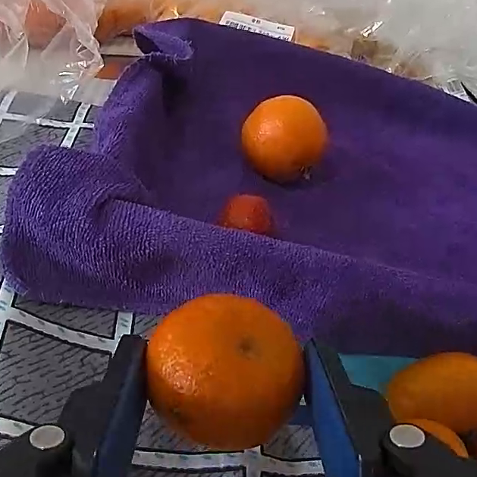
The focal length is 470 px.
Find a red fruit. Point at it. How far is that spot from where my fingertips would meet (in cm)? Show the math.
Where the fingertips would meet: at (224, 351), depth ≈ 13.1 cm
Red fruit: at (243, 211), depth ≈ 17.7 cm
Ahead = object depth - fingertip depth = 17.7 - 13.1 = 4.6 cm
Right of the fingertips ≈ 0.7 cm
Down from the fingertips ≈ -4.2 cm
Total distance = √(ahead² + right² + down²) = √(4.6² + 0.7² + (-4.2)²) = 6.3 cm
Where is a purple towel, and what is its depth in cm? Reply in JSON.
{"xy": [407, 248], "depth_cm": 21.6}
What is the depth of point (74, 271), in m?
0.147
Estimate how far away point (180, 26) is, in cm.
27.7
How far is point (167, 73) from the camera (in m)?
0.225
